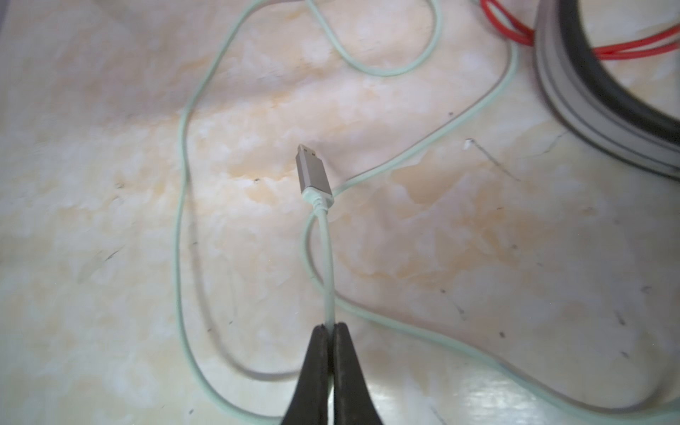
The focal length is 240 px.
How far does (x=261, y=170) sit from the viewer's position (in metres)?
0.180

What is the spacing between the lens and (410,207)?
0.146 m

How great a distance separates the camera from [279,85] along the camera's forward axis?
0.628ft

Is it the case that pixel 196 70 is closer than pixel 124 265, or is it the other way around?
pixel 124 265

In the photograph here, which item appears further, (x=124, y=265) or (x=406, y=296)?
(x=124, y=265)

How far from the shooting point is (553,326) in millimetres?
118

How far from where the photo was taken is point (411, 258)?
5.54 inches

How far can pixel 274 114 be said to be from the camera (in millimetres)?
187

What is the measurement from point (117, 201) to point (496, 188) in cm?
29.7

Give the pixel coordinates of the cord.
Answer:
(328,265)

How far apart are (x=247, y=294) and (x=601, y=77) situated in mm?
213

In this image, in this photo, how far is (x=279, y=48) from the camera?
0.199 m

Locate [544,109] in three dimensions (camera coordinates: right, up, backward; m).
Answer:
(0.123, 0.049, -0.137)

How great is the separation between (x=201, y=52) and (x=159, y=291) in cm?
20.0

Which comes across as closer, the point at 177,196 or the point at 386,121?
the point at 386,121

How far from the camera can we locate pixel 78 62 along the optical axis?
276 millimetres

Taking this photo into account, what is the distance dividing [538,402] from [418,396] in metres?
0.055

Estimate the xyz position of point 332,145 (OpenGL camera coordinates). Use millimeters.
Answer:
(2, 37, -169)
